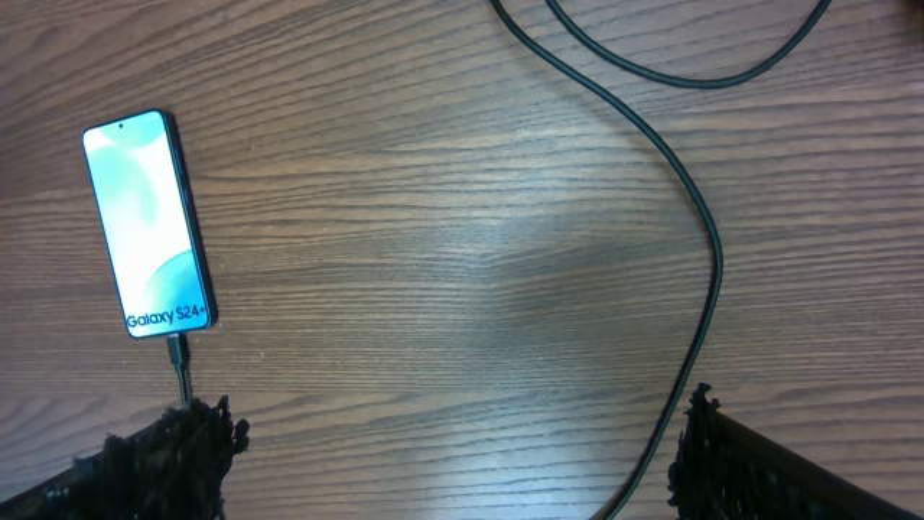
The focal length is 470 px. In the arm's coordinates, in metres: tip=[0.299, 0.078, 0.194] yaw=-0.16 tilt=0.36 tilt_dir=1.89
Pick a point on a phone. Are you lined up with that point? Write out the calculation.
Phone: at (133, 150)
Spot straight below the gripper: (516, 278)
Offset right in the image ≈ -0.273 m
Offset up in the image ≈ 0.084 m
Image right, in the arm's axes = (cos(yaw), sin(yaw)) = (cos(-0.16), sin(-0.16)) = (0.987, -0.159)
Image up, in the arm's axes = (-sin(yaw), cos(yaw)) = (0.159, 0.987)
Move = offset right × image right + offset up × image up = -0.273 × (0.987, -0.159) + 0.084 × (0.159, 0.987) = (-0.256, 0.126) m
Goal = tip + move = (0.299, 0.078) + (-0.256, 0.126) = (0.043, 0.204) m
Length of the move = √((-0.256)² + 0.126²) = 0.285 m
Lined up (within 0.02 m)? 0.285 ≥ 0.02, so no
